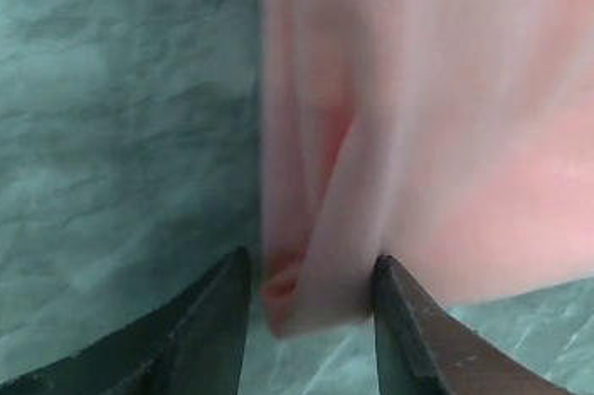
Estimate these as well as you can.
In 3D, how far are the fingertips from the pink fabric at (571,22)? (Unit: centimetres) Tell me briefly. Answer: Around 8.1 cm to the pink fabric.
